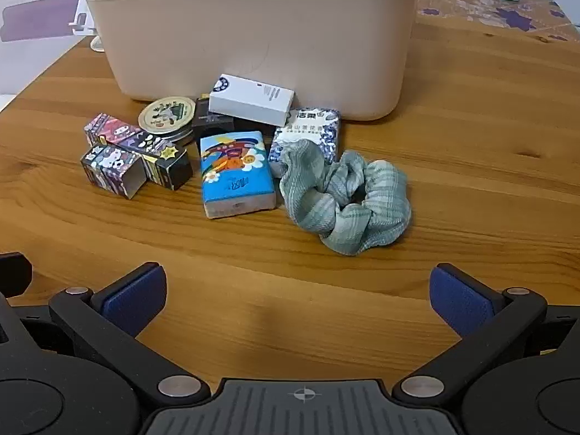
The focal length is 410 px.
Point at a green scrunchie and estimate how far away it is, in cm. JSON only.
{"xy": [344, 195], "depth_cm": 25.7}
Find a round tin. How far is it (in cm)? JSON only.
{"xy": [166, 114], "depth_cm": 33.5}
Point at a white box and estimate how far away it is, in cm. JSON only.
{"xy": [250, 100], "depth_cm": 30.4}
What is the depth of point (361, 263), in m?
0.249
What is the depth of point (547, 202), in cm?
27.5
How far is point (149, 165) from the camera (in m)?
0.293
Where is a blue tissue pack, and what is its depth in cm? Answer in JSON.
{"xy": [238, 173], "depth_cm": 27.7}
